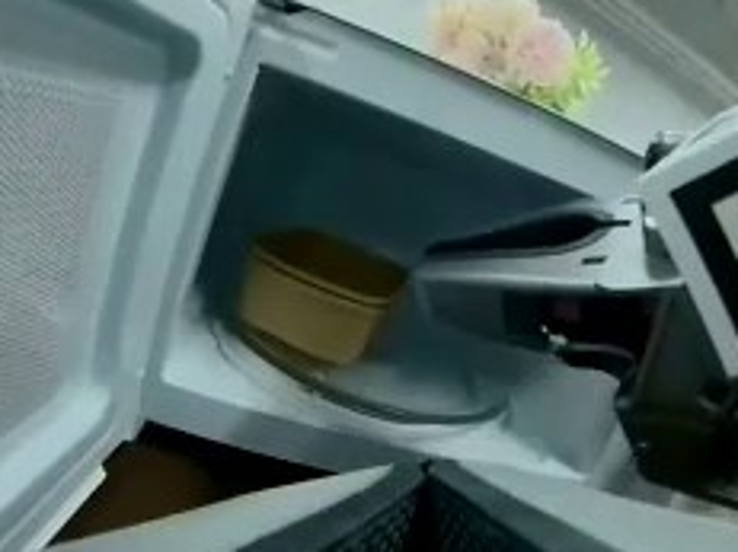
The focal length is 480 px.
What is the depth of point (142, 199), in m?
0.173
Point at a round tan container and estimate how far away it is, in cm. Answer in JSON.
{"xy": [321, 298], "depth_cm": 31.1}
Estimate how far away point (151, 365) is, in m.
0.227
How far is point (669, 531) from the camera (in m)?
0.073
